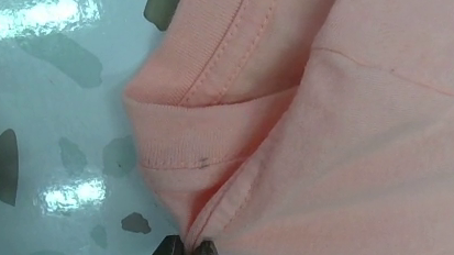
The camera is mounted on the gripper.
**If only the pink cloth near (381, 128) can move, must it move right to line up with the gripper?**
No

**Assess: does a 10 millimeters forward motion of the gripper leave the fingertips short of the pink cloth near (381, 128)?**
Yes

